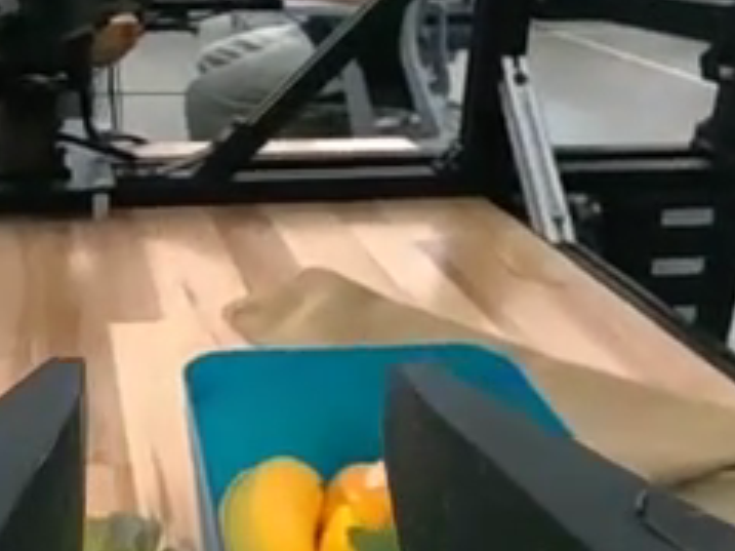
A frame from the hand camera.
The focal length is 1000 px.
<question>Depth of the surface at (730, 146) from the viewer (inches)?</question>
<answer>36.1 in</answer>
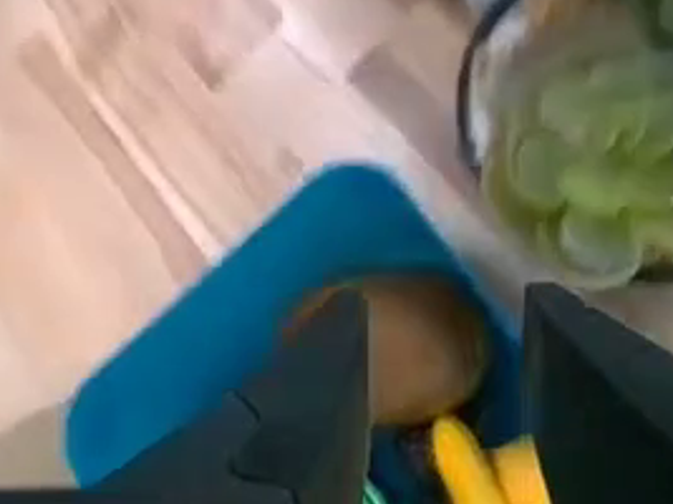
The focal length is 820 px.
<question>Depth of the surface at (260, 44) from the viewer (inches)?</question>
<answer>13.3 in</answer>
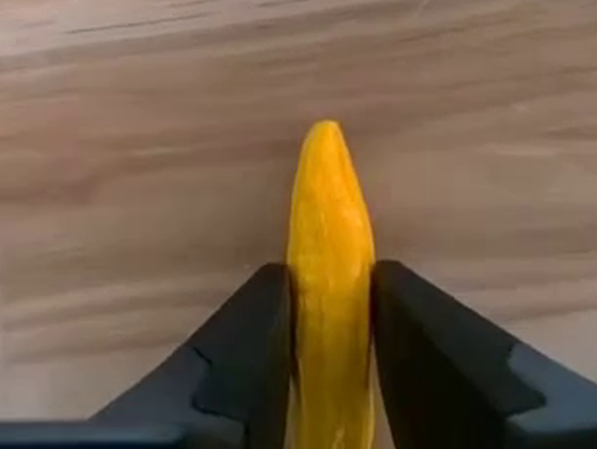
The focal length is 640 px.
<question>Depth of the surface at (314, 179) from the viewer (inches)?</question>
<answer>4.2 in</answer>
